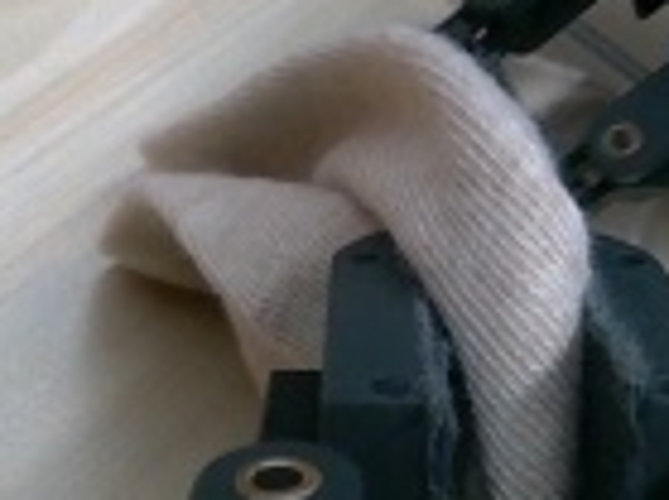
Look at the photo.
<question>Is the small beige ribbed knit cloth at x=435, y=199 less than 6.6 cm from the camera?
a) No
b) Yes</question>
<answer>a</answer>
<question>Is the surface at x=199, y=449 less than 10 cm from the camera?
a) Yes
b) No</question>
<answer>b</answer>
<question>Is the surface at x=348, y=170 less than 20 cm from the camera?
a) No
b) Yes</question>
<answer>b</answer>
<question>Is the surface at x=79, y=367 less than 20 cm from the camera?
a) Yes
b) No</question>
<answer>a</answer>
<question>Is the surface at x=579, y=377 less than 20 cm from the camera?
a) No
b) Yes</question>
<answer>b</answer>
